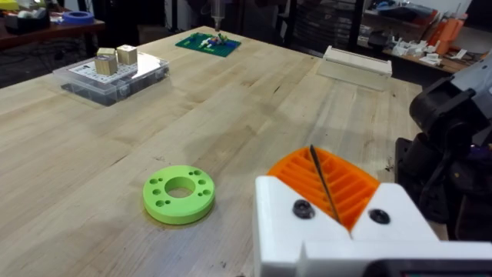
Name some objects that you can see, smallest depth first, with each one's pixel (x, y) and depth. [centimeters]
green ring: [167, 209]; 31.5 cm
wooden cube: [105, 65]; 51.7 cm
clear plastic container: [81, 78]; 51.7 cm
wooden cube: [101, 51]; 53.6 cm
wooden cube: [127, 55]; 57.0 cm
green building baseplate: [194, 41]; 85.3 cm
blue tape roll: [75, 18]; 109.2 cm
orange plastic part: [453, 27]; 164.4 cm

